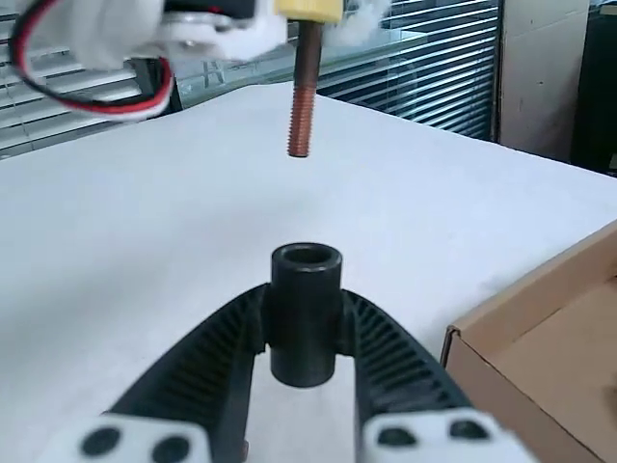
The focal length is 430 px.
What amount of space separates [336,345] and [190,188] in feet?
0.987

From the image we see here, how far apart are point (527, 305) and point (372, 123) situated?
0.334 metres

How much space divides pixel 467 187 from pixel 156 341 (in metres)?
0.281

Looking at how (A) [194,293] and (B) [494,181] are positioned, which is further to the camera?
(B) [494,181]

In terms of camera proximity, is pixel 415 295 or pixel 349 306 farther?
pixel 415 295

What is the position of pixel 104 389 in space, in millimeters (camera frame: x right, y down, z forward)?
(-107, 80, 222)

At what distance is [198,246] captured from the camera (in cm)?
31.9

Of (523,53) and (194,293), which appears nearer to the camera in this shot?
(194,293)

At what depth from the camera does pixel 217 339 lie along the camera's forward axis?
10.5 cm

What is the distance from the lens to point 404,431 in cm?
7.8

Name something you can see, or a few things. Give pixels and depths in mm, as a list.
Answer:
- black sleeve (306,274): 115 mm
- cardboard box (558,367): 224 mm

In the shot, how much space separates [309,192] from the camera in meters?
0.382

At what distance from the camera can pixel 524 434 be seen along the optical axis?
0.172 meters

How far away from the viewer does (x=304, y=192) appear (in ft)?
1.255

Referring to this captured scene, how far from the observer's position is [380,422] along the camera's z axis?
3.05 inches

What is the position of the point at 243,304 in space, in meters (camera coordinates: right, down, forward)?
(-0.020, 0.020, 0.121)

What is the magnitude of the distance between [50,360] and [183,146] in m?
0.289

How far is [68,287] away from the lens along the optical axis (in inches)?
11.24
